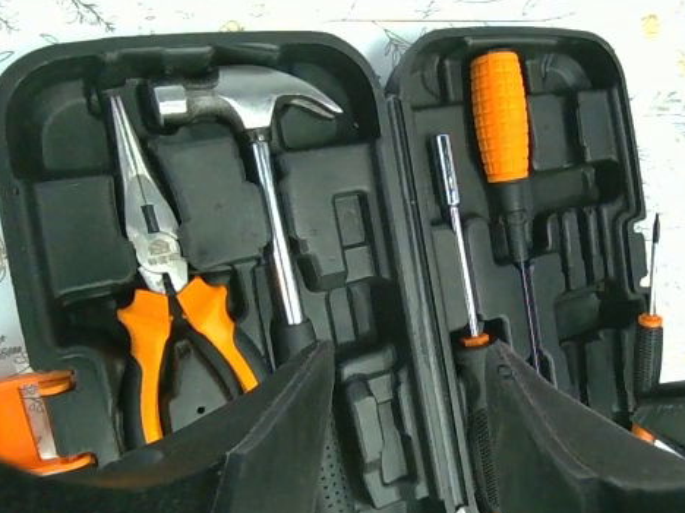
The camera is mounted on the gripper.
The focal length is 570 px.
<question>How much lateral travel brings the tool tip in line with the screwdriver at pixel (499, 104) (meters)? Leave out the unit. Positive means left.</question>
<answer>-0.042</answer>
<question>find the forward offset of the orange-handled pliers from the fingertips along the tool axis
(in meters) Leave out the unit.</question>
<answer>0.052</answer>
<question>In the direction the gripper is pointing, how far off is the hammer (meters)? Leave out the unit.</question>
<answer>0.115</answer>
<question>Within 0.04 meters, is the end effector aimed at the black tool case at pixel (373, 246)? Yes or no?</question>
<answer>No.</answer>
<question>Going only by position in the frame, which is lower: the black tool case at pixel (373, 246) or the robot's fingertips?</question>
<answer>The robot's fingertips.</answer>
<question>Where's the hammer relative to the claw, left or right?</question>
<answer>left</answer>
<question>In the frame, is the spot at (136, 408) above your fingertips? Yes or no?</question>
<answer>No.</answer>
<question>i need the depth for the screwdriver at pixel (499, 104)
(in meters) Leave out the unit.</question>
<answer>0.273</answer>
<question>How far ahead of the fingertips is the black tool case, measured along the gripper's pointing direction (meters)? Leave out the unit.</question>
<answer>0.092</answer>
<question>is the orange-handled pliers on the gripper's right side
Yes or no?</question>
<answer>No.</answer>
